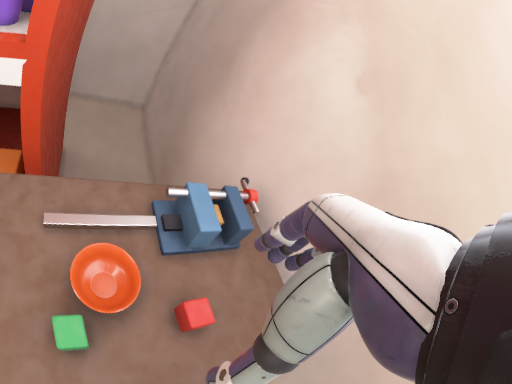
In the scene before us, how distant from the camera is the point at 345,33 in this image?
0.54 metres

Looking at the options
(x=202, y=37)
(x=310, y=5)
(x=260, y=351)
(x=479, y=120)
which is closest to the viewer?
(x=260, y=351)

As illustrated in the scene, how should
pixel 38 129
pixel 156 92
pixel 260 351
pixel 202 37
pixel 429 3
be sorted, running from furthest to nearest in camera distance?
pixel 156 92 > pixel 202 37 > pixel 38 129 > pixel 429 3 > pixel 260 351

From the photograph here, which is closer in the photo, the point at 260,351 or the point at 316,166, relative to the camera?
the point at 260,351

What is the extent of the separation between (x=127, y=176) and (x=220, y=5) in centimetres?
120.5

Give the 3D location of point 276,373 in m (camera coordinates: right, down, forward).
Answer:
(0.009, 0.076, 0.082)

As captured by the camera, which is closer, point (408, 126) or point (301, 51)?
point (408, 126)

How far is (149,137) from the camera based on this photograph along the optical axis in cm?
172.0

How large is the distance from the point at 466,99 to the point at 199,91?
1.12m

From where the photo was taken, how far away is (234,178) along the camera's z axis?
34.25 inches

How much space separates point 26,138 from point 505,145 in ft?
3.58

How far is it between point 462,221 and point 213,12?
1503 millimetres

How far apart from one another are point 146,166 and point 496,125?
1798 mm

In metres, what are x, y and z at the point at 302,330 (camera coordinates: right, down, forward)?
(0.016, 0.048, 0.074)

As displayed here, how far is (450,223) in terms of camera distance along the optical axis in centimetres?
36.2

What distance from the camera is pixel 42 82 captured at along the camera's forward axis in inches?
14.30

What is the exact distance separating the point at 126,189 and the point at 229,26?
94.6cm

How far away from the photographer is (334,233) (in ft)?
0.30

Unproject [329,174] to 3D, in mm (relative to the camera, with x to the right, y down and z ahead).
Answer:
(181, -43, 583)

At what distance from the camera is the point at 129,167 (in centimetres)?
150.3

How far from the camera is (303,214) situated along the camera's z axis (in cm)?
13.8

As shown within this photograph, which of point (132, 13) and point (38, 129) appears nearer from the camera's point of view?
point (38, 129)

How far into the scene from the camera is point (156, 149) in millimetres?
1558
